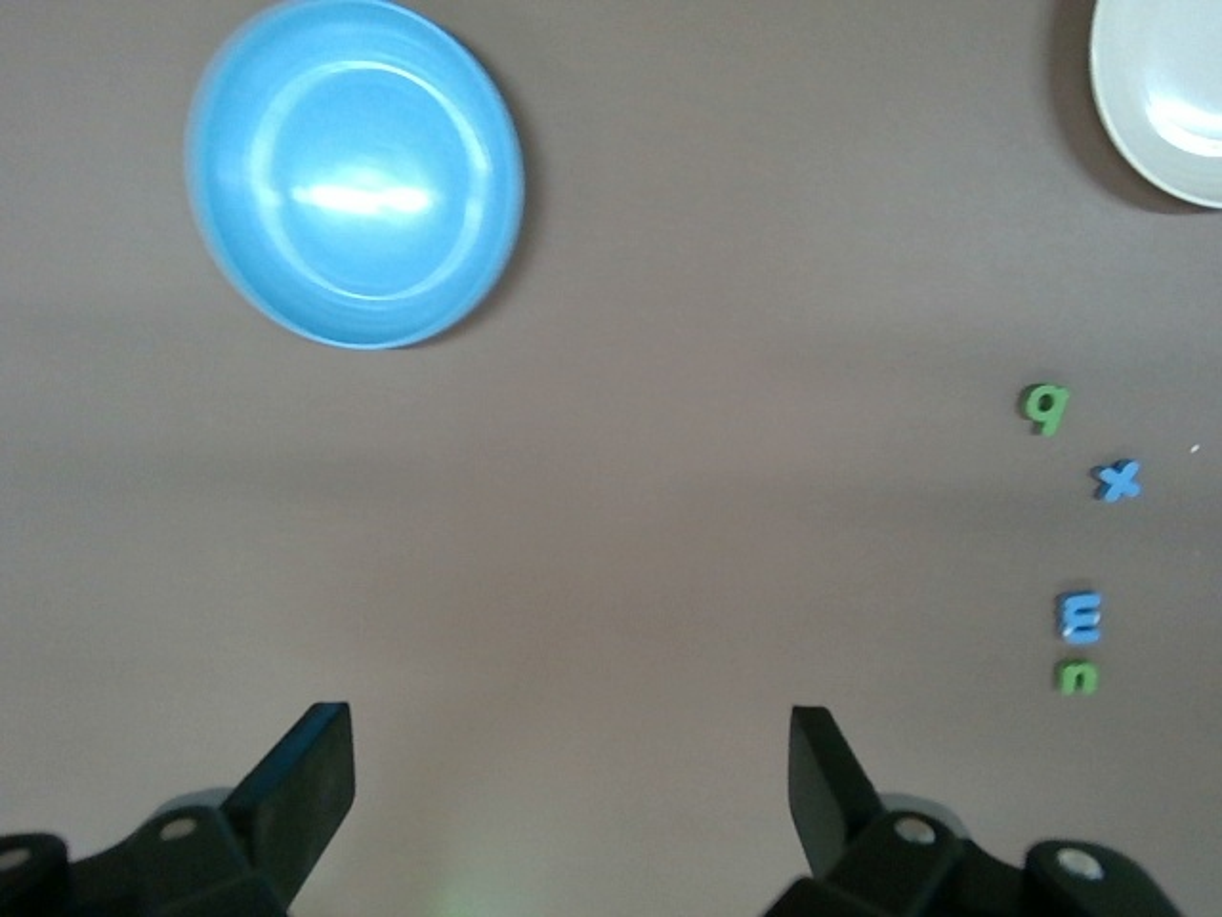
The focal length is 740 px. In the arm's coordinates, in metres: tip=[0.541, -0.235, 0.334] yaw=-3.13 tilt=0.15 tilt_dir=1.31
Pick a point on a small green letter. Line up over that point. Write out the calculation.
Small green letter: at (1045, 400)
Going straight down, the gripper lands at: (622, 440)
Gap right in the picture ≈ 0.278 m
Gap up in the picture ≈ 0.025 m
Picture right, in the arm's axes = (cos(yaw), sin(yaw)) = (cos(-3.13), sin(-3.13)) = (-1.000, -0.012)
Picture up, in the arm's axes = (-sin(yaw), cos(yaw)) = (0.012, -1.000)
Move = gap right × picture right + gap up × picture up = 0.278 × (-1.000, -0.012) + 0.025 × (0.012, -1.000) = (-0.278, -0.028) m
Target = tip + move = (0.541, -0.235) + (-0.278, -0.028) = (0.263, -0.263) m
Length of the move = √((-0.278)² + (-0.028)²) = 0.279 m
Lined up to begin with (within 0.02 m)? 0.279 ≥ 0.02, so no
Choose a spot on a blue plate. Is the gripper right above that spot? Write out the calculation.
Blue plate: at (354, 157)
Going straight down, the gripper lands at: (622, 440)
Gap right in the picture ≈ -0.162 m
Gap up in the picture ≈ 0.182 m
Picture right, in the arm's axes = (cos(yaw), sin(yaw)) = (cos(-3.13), sin(-3.13)) = (-1.000, -0.012)
Picture up, in the arm's axes = (-sin(yaw), cos(yaw)) = (0.012, -1.000)
Move = gap right × picture right + gap up × picture up = -0.162 × (-1.000, -0.012) + 0.182 × (0.012, -1.000) = (0.164, -0.180) m
Target = tip + move = (0.541, -0.235) + (0.164, -0.180) = (0.705, -0.415) m
Length of the move = √(0.164² + (-0.180)²) = 0.244 m
Lined up (within 0.02 m)? 0.244 ≥ 0.02, so no
